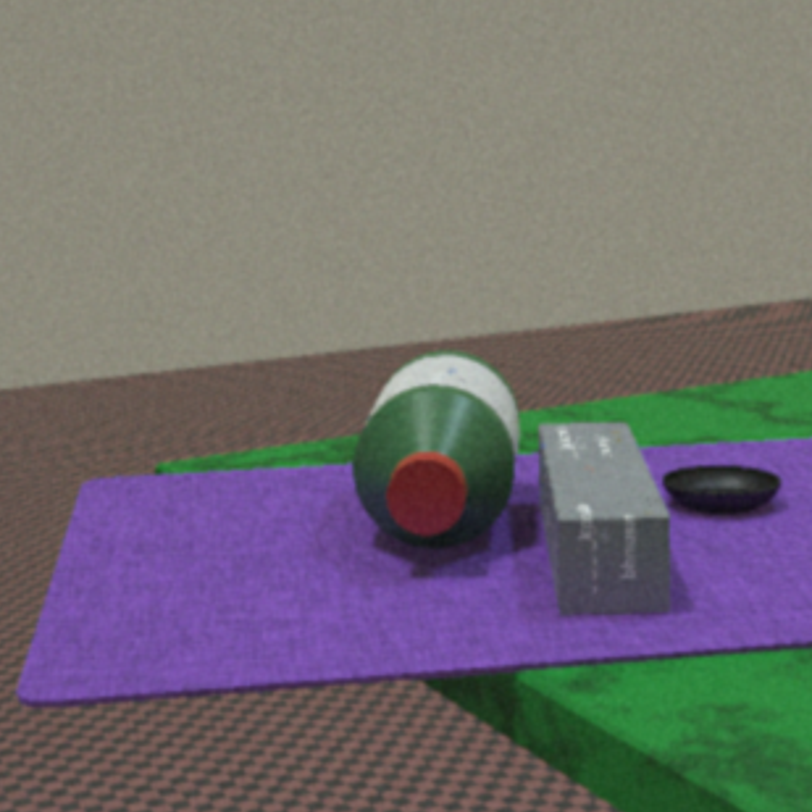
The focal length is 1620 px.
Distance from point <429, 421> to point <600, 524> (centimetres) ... 9.9
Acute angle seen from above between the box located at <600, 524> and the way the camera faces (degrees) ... 2
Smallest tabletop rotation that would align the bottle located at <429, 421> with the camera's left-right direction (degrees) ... 85
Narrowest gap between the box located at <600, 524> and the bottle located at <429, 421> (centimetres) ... 0.9
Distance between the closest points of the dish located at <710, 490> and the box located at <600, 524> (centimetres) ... 1.4
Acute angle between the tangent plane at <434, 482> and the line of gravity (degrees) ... 0
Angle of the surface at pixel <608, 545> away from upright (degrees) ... 0
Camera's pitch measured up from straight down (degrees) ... 78
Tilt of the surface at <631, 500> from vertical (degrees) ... 90
